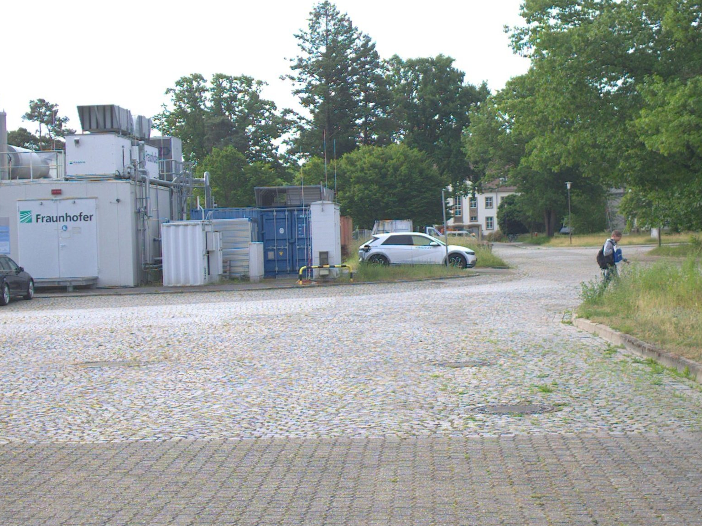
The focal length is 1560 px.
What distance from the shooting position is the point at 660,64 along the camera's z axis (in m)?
70.2

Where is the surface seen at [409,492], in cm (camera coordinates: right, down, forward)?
(35, 135, 921)

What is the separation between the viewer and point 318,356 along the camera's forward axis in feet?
67.4

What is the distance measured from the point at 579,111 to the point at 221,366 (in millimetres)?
56309

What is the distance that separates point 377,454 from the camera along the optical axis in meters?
10.6

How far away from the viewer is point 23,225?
50964 millimetres

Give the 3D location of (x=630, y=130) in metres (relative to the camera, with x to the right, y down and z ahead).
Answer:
(12.44, -5.88, 69.87)

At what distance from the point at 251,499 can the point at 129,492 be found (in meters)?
0.84

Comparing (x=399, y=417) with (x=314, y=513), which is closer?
(x=314, y=513)

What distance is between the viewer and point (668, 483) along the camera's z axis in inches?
365

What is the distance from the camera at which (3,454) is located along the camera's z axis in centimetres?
1101

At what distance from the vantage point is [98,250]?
50794mm

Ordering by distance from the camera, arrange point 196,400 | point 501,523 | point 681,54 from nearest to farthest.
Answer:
point 501,523 → point 196,400 → point 681,54

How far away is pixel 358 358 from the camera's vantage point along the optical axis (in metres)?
19.9

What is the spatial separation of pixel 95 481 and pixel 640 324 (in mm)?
15322

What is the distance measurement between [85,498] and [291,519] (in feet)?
4.83

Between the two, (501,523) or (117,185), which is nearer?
(501,523)

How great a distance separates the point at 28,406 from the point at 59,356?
20.9 feet

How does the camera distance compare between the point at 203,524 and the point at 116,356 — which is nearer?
the point at 203,524

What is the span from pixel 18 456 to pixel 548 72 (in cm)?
6607

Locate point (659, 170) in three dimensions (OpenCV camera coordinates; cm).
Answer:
(1457, -435, 7399)

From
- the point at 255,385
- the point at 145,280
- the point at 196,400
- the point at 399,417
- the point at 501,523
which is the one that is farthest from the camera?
the point at 145,280

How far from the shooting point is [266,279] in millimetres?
52148
